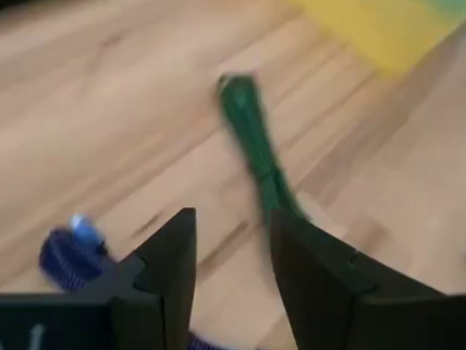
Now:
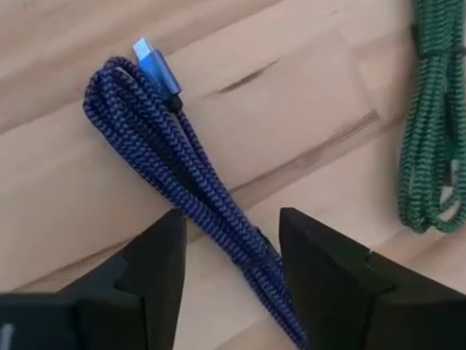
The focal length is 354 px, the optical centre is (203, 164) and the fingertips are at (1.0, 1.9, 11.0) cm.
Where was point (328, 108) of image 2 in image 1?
[211, 227]
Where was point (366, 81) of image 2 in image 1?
[231, 205]
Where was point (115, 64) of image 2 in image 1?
[58, 234]
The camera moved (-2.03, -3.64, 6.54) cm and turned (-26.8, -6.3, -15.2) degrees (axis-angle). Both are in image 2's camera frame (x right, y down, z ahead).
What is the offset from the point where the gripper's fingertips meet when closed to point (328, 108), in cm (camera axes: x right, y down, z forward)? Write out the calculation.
Same point in image 1: (211, 227)
Lens distortion: small
Corrected for the turn = (211, 227) rotated by (26.8, 6.3, 15.2) degrees = (256, 65)
Disparity in x = 256 - 328 = -72 px
Pixels from centre = 256 - 203 = 53 px
Depth = (focal length · move right - pixels from centre · move ahead) / disparity = (354 · (-2.03) - 53 · 6.54) / (-72) = (-718.62 - 346.62) / (-72) = -1065.24 / (-72) = 14.8 cm
Right of the camera = (x - centre x) · depth / focal length = (328 - 203) · 14.8 / 354 = 5.2 cm
Down from the camera = (y - centre y) · depth / focal length = (108 - 164) · 14.8 / 354 = -2.3 cm
From the fingertips = (right, down, depth) - fingertips = (5.2, -2.3, 14.8) - (1.0, 1.9, 11.0) = (4.2, -4.2, 3.8) cm
Between the fingers? no
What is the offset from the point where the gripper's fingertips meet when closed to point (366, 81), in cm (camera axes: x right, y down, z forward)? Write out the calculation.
Same point in image 1: (231, 205)
Lens distortion: small
Corrected for the turn = (231, 205) rotated by (26.8, 6.3, 15.2) degrees = (284, 47)
Disparity in x = 284 - 366 = -82 px
Pixels from centre = 284 - 203 = 81 px
Depth = (focal length · move right - pixels from centre · move ahead) / disparity = (354 · (-2.03) - 81 · 6.54) / (-82) = (-718.62 - 529.74) / (-82) = -1248.36 / (-82) = 15.2 cm
Right of the camera = (x - centre x) · depth / focal length = (366 - 203) · 15.2 / 354 = 7.0 cm
Down from the camera = (y - centre y) · depth / focal length = (81 - 164) · 15.2 / 354 = -3.6 cm
From the fingertips = (right, down, depth) - fingertips = (7.0, -3.6, 15.2) - (1.0, 1.9, 11.0) = (6.0, -5.5, 4.2) cm
Between the fingers? no
